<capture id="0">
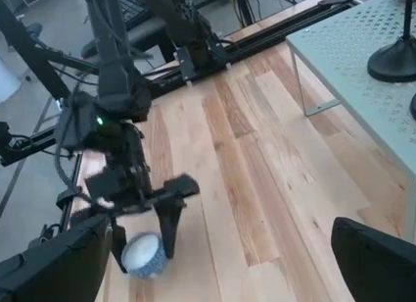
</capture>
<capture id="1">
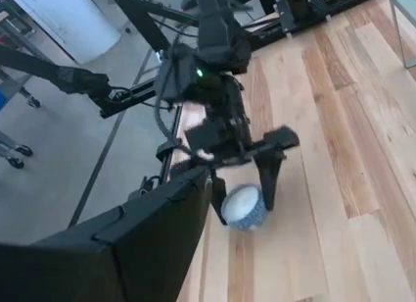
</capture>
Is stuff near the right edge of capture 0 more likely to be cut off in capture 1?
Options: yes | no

yes

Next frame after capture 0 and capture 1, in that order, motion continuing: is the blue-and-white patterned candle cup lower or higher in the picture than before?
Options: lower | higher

higher

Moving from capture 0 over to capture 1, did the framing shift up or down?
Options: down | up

down

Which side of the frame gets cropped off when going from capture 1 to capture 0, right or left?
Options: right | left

left

